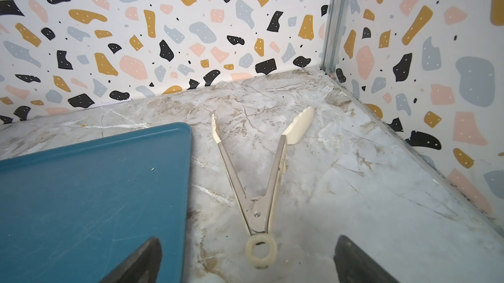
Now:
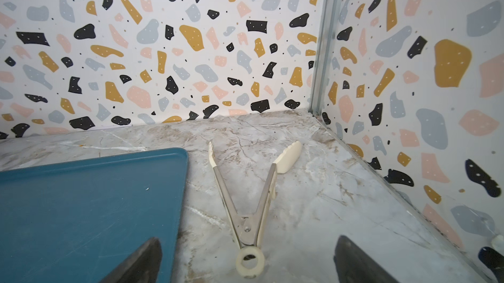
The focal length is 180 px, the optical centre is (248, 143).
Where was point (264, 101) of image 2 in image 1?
[269, 60]
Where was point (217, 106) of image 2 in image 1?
[219, 71]
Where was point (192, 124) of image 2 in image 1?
[193, 94]
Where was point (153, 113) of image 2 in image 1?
[151, 84]
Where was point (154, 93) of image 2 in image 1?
[149, 62]
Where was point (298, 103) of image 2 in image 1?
[308, 60]
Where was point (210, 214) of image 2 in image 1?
[218, 192]
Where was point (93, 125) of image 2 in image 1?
[92, 102]
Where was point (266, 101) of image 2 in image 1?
[273, 60]
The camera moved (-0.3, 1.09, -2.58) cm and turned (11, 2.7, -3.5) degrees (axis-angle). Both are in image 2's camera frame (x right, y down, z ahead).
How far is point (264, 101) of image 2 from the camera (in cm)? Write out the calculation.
Match in image 1: (269, 60)
Lens distortion: small, but non-square pixels can throw off triangulation
Depth ≈ 54.0 cm
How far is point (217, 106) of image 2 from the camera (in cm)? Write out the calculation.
Match in image 1: (219, 71)
Lens distortion: small
With the camera's turn undone = (219, 71) rotated by (-11, -2.7, 3.5) degrees = (215, 106)
Parallax in x = 215 − 217 = -2 px, too small to triangulate
Depth ≈ 52.9 cm
